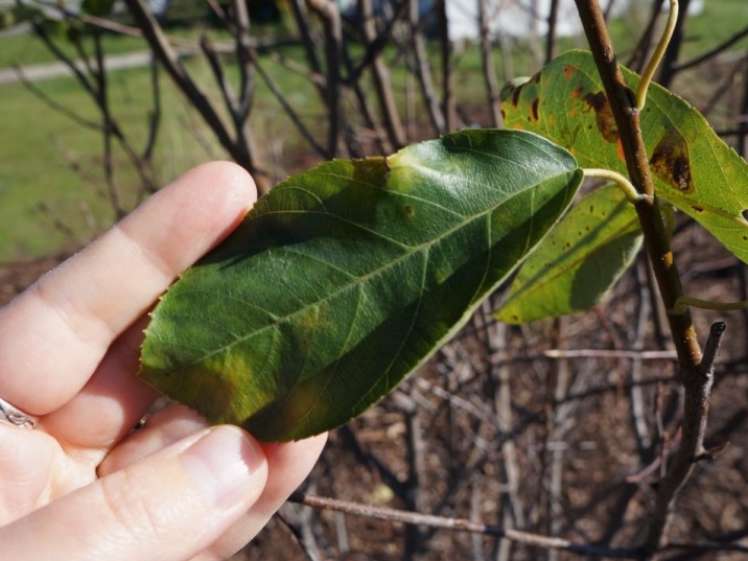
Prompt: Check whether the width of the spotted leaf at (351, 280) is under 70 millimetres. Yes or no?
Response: Yes.

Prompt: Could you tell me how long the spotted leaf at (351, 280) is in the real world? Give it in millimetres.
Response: Roughly 73 millimetres.

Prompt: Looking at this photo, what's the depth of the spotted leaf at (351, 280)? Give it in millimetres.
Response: Roughly 166 millimetres.

